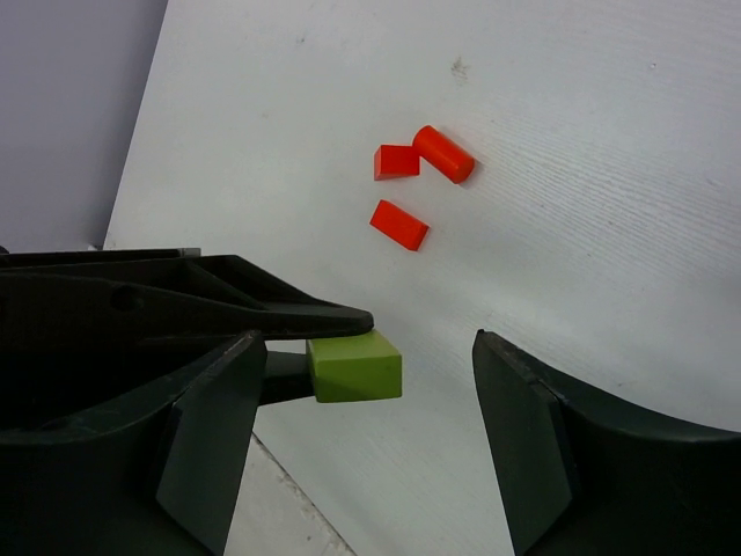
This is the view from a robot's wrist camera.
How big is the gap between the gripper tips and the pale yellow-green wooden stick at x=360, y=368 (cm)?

1.7

